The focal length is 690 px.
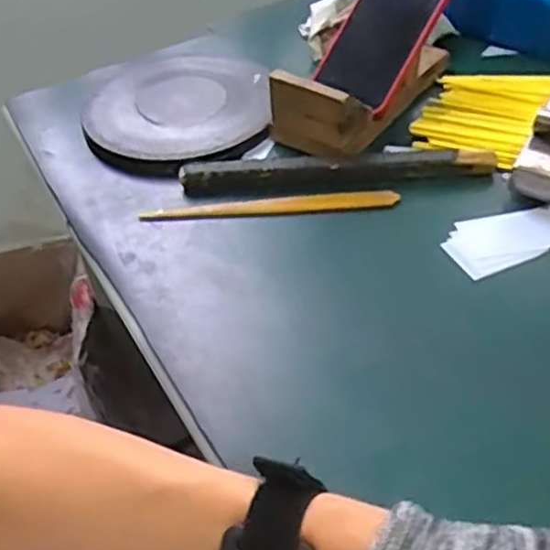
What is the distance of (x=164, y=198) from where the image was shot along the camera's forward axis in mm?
603

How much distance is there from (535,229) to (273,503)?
0.37 metres

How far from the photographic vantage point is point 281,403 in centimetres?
44.6

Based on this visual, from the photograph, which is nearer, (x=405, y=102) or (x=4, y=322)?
(x=405, y=102)

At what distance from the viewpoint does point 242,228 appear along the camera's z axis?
1.834 feet

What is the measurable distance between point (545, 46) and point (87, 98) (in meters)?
0.47

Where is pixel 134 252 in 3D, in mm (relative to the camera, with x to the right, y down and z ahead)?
(-112, -18, 547)

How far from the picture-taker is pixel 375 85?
0.62 metres

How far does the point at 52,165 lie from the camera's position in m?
0.64

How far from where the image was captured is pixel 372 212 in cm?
56.5

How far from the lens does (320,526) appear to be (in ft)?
0.77

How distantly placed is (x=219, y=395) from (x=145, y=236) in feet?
0.56

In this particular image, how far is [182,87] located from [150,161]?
0.403 ft

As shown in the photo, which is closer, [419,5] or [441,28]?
[419,5]

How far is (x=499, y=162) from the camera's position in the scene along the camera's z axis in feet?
1.93

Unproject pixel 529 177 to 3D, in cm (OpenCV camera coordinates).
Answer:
(19.5, -7.4, 54.2)

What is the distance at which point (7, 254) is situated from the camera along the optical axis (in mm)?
1004

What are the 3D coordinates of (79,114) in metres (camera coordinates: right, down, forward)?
(-0.192, -0.157, 0.671)

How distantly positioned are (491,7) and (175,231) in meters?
0.42

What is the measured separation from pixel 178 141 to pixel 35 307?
0.59 metres

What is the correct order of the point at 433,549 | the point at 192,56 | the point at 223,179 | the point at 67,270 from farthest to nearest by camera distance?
the point at 67,270 > the point at 192,56 > the point at 223,179 > the point at 433,549

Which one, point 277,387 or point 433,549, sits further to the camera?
point 277,387

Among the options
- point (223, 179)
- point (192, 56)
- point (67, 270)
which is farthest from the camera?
point (67, 270)
